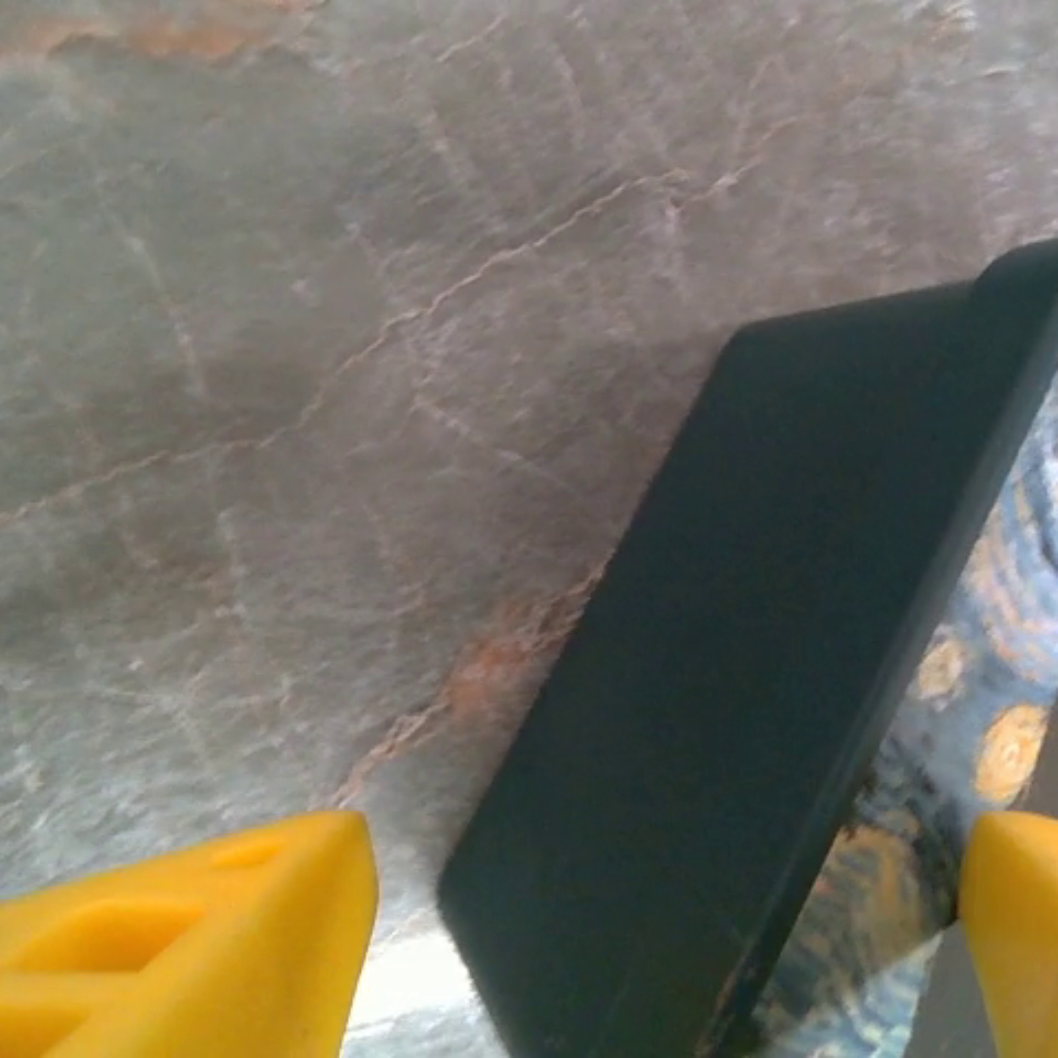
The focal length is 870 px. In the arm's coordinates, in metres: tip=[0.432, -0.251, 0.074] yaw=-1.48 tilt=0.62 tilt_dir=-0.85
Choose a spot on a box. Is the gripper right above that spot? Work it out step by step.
Box: at (776, 662)
Going straight down, the gripper lands at: (665, 851)
Gap right in the image ≈ 0.015 m
Gap up in the image ≈ 0.019 m
Image right, in the arm's axes = (cos(yaw), sin(yaw)) = (cos(-1.48), sin(-1.48)) = (0.091, -0.996)
Image up, in the arm's axes = (-sin(yaw), cos(yaw)) = (0.996, 0.091)
Move = gap right * image right + gap up * image up = 0.015 * (0.091, -0.996) + 0.019 * (0.996, 0.091) = (0.020, -0.013) m
New position = tip + move = (0.432, -0.251) + (0.020, -0.013) = (0.452, -0.264) m
Distance to move = sqrt(0.020^2 + (-0.013)^2) = 0.024 m
Lined up (within 0.02 m)? 0.024 >= 0.02, so no
